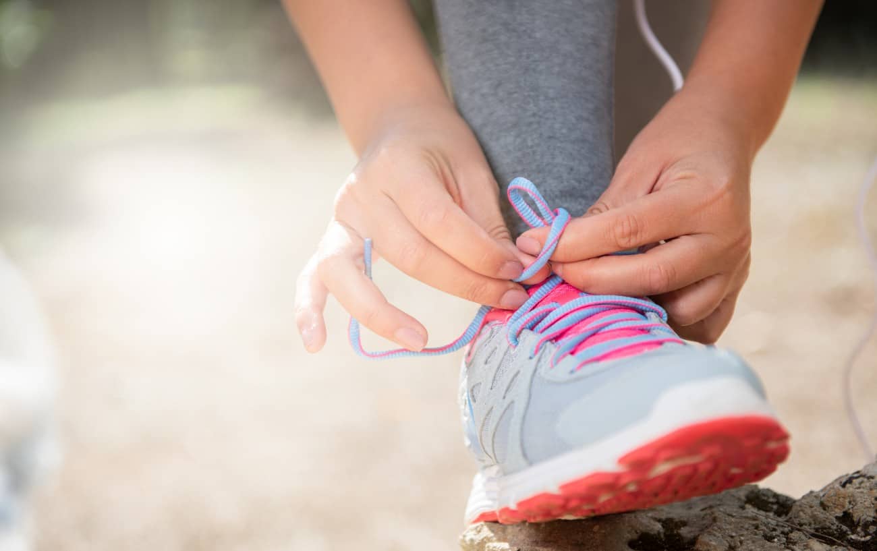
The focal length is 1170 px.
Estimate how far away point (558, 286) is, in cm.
66.4
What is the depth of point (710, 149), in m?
0.67
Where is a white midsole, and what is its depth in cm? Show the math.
Location: (618, 443)
Edge pixels: (465, 509), (750, 388)
Size in pixels = sqrt((750 - 465)**2 + (509 - 388)**2) = 310 px
True size ~ 14.1 cm
Distance = focal length * true size / size in pixels = 1170 * 14.1 / 310 = 53.2 cm
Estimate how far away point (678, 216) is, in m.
0.65
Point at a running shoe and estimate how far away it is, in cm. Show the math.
Location: (599, 402)
Edge pixels: (353, 326), (781, 459)
Size in pixels = sqrt((781 - 353)**2 + (459 - 326)**2) = 448 px
True size ~ 21.8 cm
Distance = focal length * true size / size in pixels = 1170 * 21.8 / 448 = 56.9 cm
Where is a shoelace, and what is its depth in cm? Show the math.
Location: (551, 312)
Edge pixels: (351, 317), (664, 312)
Size in pixels = sqrt((664 - 351)**2 + (317 - 312)**2) = 313 px
True size ~ 17.0 cm
Distance = focal length * true size / size in pixels = 1170 * 17.0 / 313 = 63.5 cm
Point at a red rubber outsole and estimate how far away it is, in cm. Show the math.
Location: (665, 471)
Edge pixels: (473, 521), (786, 434)
Size in pixels = sqrt((786 - 473)**2 + (521 - 434)**2) = 325 px
True size ~ 14.9 cm
Distance = focal length * true size / size in pixels = 1170 * 14.9 / 325 = 53.6 cm
